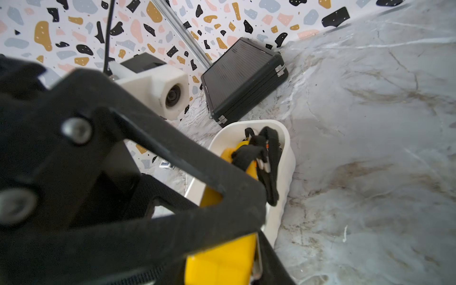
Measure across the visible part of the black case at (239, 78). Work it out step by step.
Physical size ~ 20.0 cm
Edge pixels: (207, 106), (272, 51)
Size in pixels = sqrt((272 - 207)**2 + (106 - 51)**2) = 85 px
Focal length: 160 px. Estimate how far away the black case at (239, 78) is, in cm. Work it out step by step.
Depth = focal length * physical size / size in pixels = 160 * 20.0 / 85 = 37.6 cm
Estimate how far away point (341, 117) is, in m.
0.26
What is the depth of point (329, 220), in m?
0.20
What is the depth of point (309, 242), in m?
0.20
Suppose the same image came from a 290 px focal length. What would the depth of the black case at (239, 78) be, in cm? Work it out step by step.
Depth = focal length * physical size / size in pixels = 290 * 20.0 / 85 = 68.2 cm
